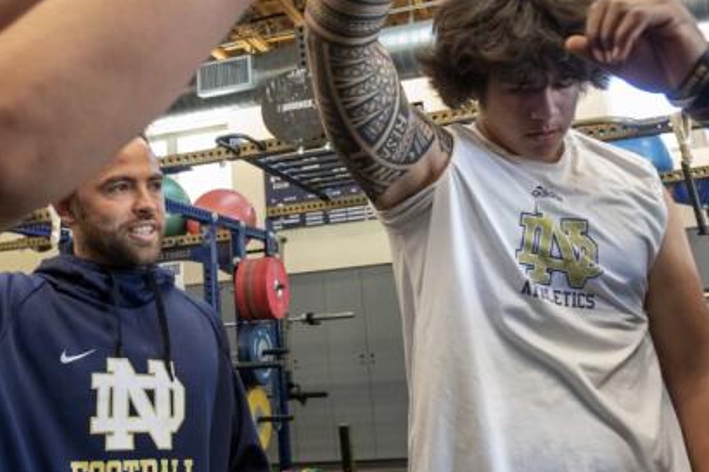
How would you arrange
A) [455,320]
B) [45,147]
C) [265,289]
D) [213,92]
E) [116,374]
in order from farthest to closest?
[213,92] > [265,289] > [116,374] > [455,320] > [45,147]

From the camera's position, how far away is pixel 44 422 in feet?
5.61

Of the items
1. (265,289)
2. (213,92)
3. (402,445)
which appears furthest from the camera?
(402,445)

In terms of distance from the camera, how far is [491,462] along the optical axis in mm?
1237

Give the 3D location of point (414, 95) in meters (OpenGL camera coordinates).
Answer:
(0.66, 1.58, -9.02)

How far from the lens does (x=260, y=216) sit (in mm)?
9927

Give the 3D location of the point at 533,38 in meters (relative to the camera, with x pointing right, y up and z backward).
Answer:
(0.31, 0.35, -1.41)

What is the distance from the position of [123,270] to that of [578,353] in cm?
121

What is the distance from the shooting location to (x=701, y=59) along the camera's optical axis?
1.08 m

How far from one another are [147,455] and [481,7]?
1.15 meters

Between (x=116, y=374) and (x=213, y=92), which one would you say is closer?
(x=116, y=374)

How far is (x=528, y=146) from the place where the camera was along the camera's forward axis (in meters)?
1.44

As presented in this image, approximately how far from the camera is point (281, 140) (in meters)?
4.95

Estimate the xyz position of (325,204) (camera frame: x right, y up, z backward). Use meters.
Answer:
(-0.22, 0.25, -6.12)

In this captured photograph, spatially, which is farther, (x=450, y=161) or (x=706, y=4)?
(x=706, y=4)

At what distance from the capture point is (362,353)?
986cm

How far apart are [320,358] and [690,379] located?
8.73 m

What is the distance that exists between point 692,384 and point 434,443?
0.47 meters

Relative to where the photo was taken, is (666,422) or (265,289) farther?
(265,289)

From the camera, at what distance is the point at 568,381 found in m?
1.29

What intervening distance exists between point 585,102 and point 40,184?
30.9 feet

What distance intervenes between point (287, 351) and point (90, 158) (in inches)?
230

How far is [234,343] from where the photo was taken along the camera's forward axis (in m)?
7.06
